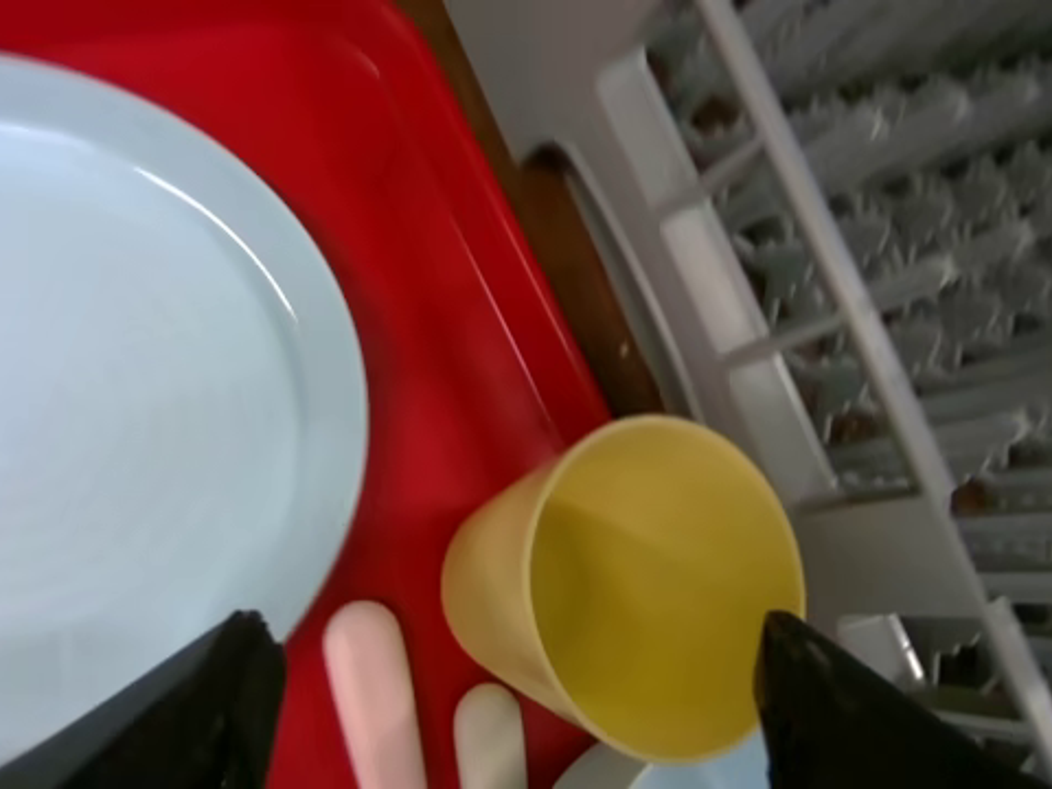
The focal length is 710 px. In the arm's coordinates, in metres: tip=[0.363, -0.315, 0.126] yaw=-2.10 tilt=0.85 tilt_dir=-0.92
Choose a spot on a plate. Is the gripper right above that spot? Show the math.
Plate: pixel (93, 406)
Where the gripper would land: (344, 631)
Gap right in the image: about -0.072 m
Gap up in the image: about 0.056 m
Image right, in the arm's axes = (cos(yaw), sin(yaw)) = (cos(-2.10), sin(-2.10)) = (-0.505, -0.863)
Image up, in the arm's axes = (-sin(yaw), cos(yaw)) = (0.863, -0.505)
Move = gap right * image right + gap up * image up = -0.072 * (-0.505, -0.863) + 0.056 * (0.863, -0.505) = (0.085, 0.034) m
Target = tip + move = (0.363, -0.315) + (0.085, 0.034) = (0.448, -0.281) m
Distance to move = sqrt(0.085^2 + 0.034^2) = 0.092 m
Lined up (within 0.02 m)? 0.092 >= 0.02, so no
